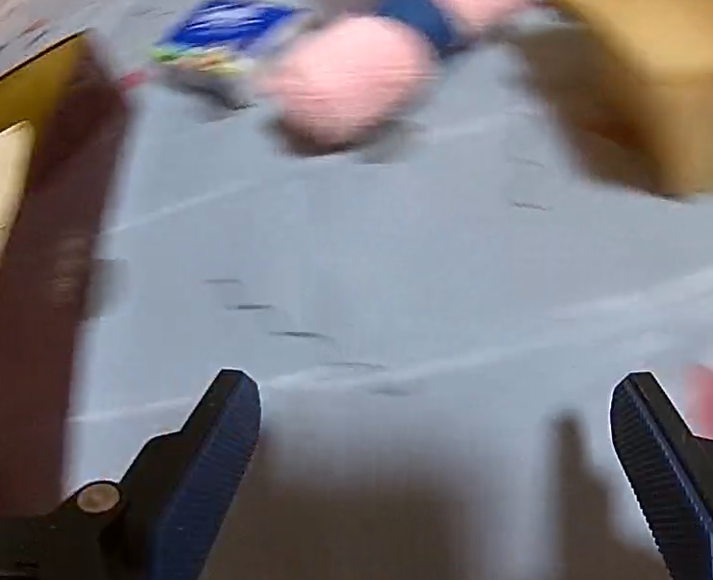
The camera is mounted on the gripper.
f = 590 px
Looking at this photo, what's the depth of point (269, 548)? 152 mm.
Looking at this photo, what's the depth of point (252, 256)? 215 mm.
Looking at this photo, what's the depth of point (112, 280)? 232 mm.
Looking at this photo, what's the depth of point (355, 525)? 149 mm.
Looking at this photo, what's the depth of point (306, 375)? 180 mm.
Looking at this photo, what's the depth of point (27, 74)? 286 mm.
